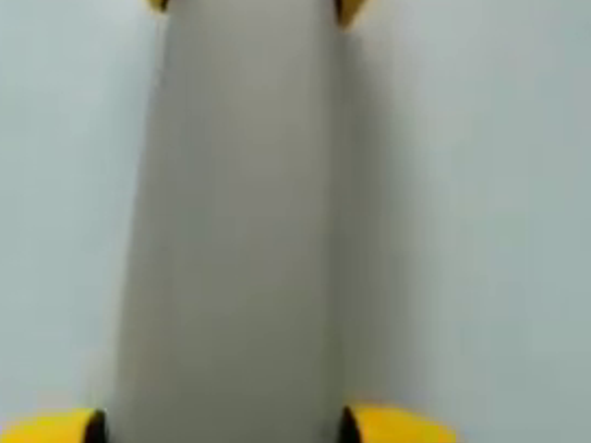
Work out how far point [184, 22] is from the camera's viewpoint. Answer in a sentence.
Point [184, 22] has a depth from the camera of 126mm.
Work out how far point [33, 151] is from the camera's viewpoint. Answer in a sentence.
Point [33, 151] has a depth from the camera of 140mm.
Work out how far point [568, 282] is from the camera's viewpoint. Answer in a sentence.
Point [568, 282] has a depth from the camera of 148mm.
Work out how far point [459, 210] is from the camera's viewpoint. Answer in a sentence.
Point [459, 210] has a depth from the camera of 151mm.
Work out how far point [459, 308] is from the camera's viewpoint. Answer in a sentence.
Point [459, 308] has a depth from the camera of 140mm.
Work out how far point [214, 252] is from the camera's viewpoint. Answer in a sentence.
Point [214, 252] has a depth from the camera of 105mm.
